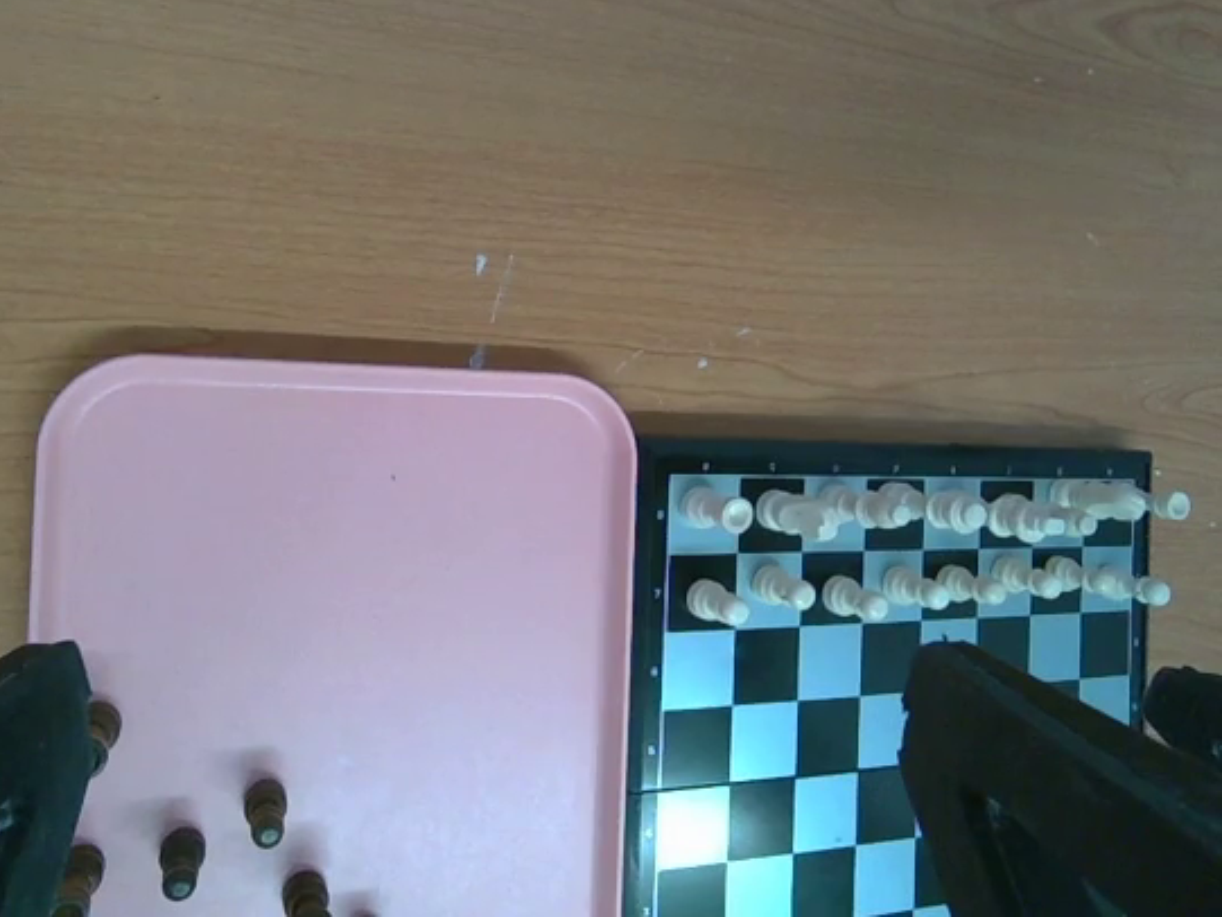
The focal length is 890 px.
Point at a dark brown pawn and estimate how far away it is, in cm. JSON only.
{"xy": [265, 802], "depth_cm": 31.1}
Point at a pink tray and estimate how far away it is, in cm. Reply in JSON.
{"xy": [342, 579], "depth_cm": 33.4}
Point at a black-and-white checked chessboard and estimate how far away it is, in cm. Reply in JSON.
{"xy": [766, 793], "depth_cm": 36.9}
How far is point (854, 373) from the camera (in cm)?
40.4
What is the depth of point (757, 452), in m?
0.37
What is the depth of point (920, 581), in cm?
37.9
